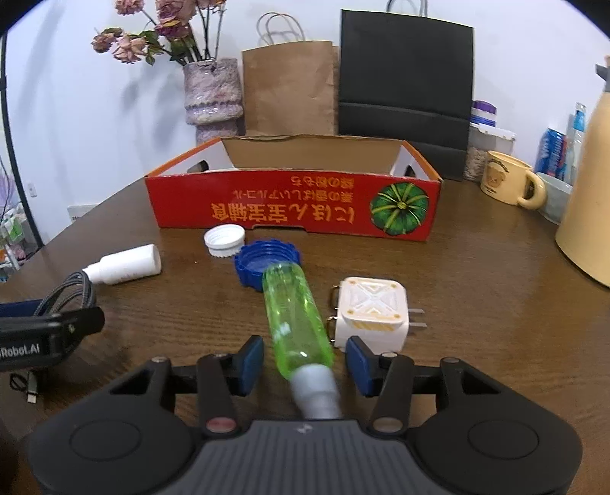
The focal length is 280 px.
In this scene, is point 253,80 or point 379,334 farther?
point 253,80

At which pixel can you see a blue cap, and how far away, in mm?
(254, 265), 229 mm

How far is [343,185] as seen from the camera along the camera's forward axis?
10.07 inches

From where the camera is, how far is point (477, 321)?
0.625 feet

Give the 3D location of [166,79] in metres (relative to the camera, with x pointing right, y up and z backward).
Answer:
(-0.375, 0.526, -0.557)

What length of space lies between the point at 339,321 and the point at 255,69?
58.3cm

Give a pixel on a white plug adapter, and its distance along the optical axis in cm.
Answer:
(372, 312), 15.8 cm

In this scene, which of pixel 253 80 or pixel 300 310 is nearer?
pixel 300 310

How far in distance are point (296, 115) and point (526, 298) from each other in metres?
0.51

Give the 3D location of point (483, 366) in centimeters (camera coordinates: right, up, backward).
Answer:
(11.9, -6.2, -15.8)

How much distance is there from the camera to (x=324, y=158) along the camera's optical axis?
452 mm

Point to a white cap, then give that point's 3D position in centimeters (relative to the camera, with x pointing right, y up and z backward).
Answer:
[224, 239], at (-7.8, 3.4, -26.0)

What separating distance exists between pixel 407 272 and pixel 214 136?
0.51m

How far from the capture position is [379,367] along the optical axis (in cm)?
9.8

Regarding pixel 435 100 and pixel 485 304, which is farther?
pixel 435 100

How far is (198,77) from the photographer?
442 mm

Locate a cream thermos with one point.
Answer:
(589, 213)

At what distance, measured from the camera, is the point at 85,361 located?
0.16 metres

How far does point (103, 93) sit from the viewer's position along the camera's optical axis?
587 millimetres

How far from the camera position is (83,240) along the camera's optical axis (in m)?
0.31

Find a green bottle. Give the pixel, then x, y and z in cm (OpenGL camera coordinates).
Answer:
[296,320], at (-0.5, -2.2, -14.0)

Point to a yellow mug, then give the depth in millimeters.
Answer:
(509, 183), 375 millimeters

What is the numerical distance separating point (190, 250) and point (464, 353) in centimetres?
26.4
